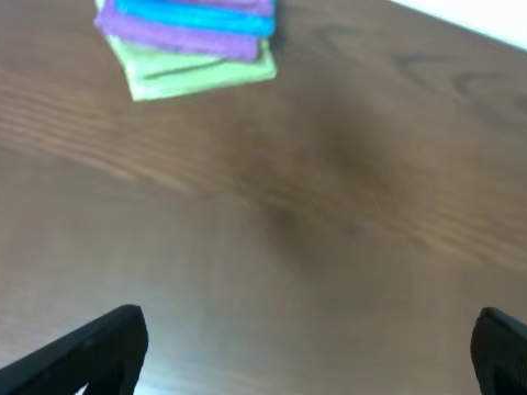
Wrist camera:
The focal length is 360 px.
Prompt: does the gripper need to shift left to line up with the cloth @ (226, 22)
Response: yes

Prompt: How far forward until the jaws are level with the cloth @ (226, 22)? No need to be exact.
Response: ~30 cm

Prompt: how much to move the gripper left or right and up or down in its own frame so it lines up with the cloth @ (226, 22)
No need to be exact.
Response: left by 7 cm; up by 7 cm

